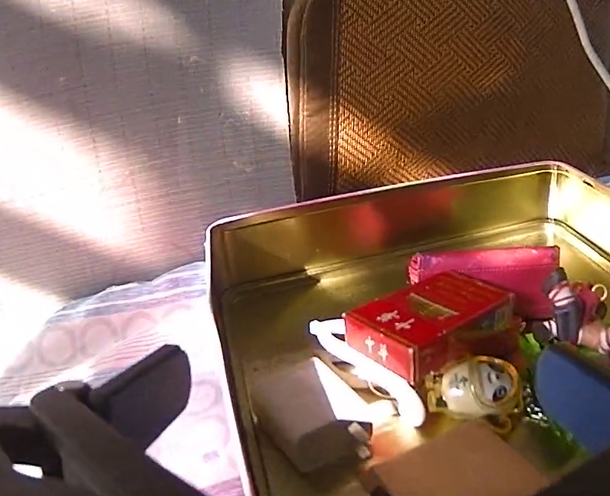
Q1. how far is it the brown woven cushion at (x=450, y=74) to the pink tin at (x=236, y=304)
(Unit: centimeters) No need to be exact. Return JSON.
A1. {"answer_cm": 25}

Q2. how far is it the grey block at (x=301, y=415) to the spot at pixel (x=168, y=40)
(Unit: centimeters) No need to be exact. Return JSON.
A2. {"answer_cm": 27}

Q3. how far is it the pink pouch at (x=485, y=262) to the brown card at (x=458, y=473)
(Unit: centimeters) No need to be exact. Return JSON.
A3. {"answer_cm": 16}

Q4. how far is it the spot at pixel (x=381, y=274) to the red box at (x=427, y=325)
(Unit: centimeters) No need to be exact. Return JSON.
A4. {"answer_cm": 15}

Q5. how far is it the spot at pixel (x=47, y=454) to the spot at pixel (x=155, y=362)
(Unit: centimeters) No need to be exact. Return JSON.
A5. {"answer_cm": 4}

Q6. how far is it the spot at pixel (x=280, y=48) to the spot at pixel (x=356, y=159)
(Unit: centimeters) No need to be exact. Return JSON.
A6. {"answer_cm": 11}

